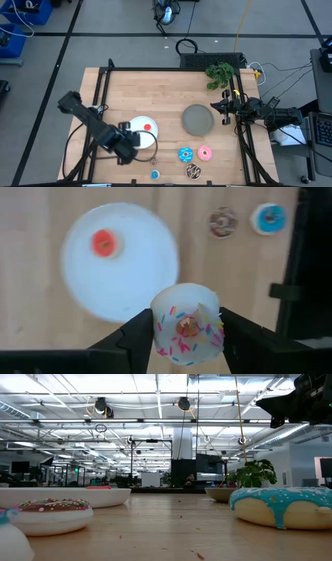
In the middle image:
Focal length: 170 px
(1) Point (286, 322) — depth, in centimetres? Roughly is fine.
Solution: 30 cm
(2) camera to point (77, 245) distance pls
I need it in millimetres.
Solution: 290 mm
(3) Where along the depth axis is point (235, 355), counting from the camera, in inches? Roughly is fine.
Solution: 3 in
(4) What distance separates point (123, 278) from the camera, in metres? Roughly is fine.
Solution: 0.30 m
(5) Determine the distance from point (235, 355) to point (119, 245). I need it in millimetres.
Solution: 256 mm
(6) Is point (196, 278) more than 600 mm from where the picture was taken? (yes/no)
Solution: No
